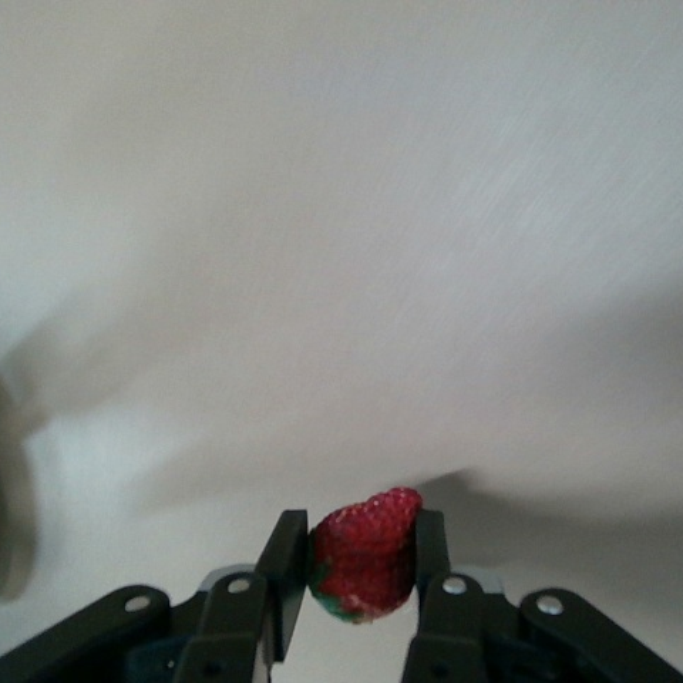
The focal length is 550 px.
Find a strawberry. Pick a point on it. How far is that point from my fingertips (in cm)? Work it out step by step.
Where the fingertips would meet: pixel (364, 544), depth: about 16.4 cm
Strawberry: pixel (364, 576), depth: about 14.0 cm
Ahead = object depth - fingertip depth = 14.0 - 16.4 = -2.4 cm
Right of the fingertips: about 0.2 cm
Down from the fingertips: about 0.0 cm
Total distance = sqrt(ahead^2 + right^2 + down^2) = sqrt((-2.4)^2 + 0.2^2 + 0.0^2) = 2.4 cm
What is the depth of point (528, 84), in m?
0.151
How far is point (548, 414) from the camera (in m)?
0.163
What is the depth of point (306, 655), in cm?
22.9
